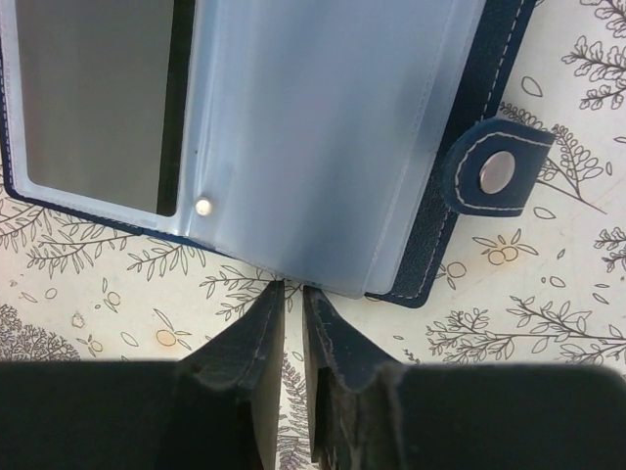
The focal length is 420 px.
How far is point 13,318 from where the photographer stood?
7.19 inches

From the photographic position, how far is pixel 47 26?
0.12 metres

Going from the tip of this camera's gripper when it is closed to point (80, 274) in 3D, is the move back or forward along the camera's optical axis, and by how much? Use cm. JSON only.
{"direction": "forward", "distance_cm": 1.9}

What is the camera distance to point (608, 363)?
14.3cm

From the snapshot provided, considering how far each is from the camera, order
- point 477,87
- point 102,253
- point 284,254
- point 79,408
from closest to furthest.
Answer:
point 79,408 < point 477,87 < point 284,254 < point 102,253

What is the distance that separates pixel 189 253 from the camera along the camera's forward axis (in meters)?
0.15

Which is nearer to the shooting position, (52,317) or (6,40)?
(6,40)

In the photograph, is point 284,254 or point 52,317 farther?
point 52,317

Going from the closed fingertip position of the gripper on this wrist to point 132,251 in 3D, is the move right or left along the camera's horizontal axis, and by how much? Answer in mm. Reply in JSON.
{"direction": "left", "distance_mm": 62}

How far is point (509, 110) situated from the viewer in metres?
0.12

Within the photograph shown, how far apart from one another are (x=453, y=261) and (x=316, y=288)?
1.79 inches

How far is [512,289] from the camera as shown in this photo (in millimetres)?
139

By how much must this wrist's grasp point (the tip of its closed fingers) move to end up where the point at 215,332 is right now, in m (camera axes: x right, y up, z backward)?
(-0.032, -0.019, -0.017)

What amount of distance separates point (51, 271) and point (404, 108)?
0.15 meters

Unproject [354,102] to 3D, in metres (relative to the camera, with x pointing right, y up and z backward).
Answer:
(0.011, 0.036, -0.117)

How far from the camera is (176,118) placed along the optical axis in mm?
130

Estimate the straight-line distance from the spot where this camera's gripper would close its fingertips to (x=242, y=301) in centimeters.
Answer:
2.3

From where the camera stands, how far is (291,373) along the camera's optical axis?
167 millimetres

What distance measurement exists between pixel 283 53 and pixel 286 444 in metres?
0.15

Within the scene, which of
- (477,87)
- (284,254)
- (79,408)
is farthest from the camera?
(284,254)

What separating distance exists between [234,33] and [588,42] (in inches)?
3.70

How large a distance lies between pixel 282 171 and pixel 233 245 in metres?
0.03

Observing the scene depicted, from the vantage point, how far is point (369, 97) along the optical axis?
0.379 feet

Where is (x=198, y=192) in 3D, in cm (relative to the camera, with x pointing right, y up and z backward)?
(-3.9, 1.4, -14.0)

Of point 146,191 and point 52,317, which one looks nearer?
point 146,191

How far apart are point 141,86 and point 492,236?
11.8cm

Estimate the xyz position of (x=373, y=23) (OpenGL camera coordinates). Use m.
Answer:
(0.015, 0.054, -0.109)
